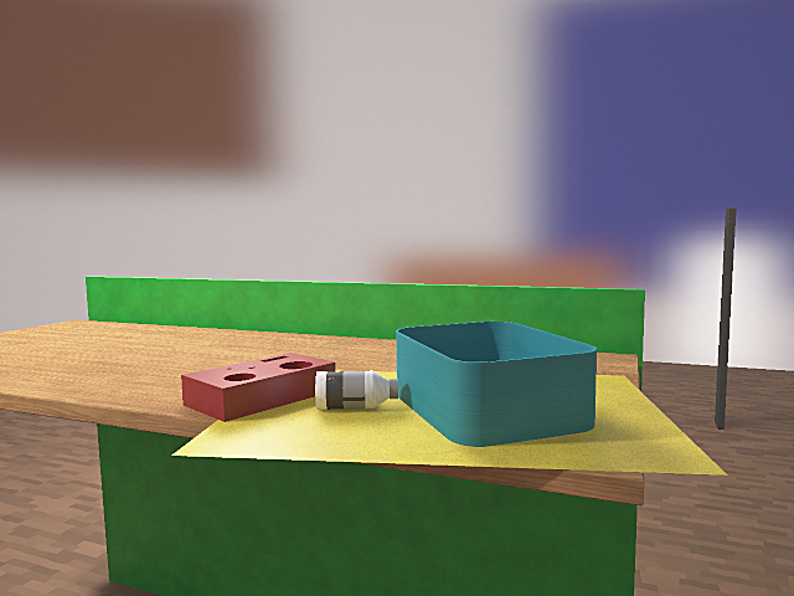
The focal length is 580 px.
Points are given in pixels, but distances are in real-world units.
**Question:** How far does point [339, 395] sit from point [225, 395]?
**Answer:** Around 16 cm

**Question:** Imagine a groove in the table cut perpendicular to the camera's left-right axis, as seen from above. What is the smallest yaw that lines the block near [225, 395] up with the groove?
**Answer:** Around 43 deg

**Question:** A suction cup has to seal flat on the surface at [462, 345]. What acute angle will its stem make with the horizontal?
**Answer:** Around 0 deg

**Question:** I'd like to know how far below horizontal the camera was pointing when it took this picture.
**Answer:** Around 7 deg

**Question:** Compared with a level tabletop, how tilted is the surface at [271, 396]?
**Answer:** Around 90 deg

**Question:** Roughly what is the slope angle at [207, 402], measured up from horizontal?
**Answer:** Around 90 deg

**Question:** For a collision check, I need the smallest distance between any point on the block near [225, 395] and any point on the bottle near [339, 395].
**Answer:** Around 3 cm

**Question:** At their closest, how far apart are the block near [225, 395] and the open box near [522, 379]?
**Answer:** Around 10 cm

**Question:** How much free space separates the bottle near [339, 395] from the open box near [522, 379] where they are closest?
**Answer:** Around 1 cm

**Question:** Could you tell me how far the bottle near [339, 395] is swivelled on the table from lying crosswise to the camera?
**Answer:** Around 2 deg

